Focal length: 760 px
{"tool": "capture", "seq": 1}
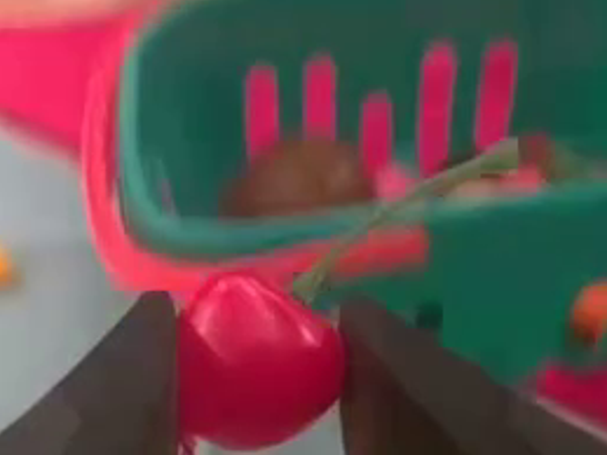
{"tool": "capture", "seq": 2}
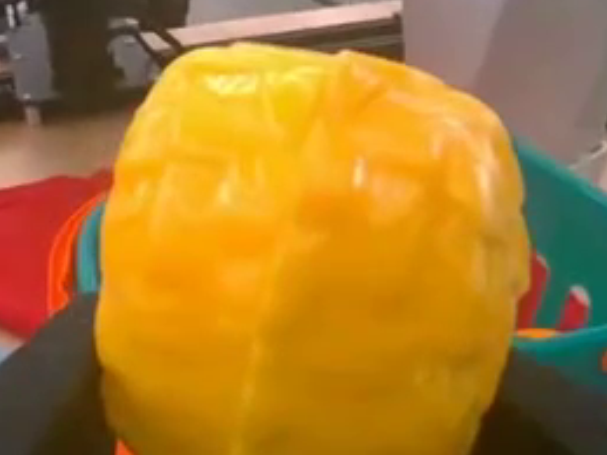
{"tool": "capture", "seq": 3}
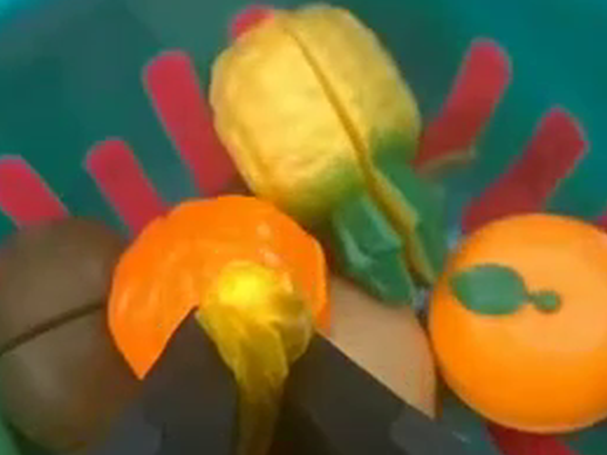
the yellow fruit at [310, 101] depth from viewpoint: 184 mm
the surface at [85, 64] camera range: 185 mm
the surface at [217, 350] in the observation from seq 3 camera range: 87 mm
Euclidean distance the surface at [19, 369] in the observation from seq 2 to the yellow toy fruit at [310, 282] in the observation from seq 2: 33 mm
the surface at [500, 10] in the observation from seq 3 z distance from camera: 194 mm
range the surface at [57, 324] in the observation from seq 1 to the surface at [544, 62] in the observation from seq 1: 235 mm
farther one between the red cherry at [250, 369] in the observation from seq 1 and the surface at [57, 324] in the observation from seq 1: the surface at [57, 324] in the observation from seq 1
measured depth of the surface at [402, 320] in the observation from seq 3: 193 mm
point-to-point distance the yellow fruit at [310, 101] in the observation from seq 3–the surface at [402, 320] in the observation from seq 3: 58 mm
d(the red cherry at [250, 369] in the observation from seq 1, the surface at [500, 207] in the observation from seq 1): 118 mm
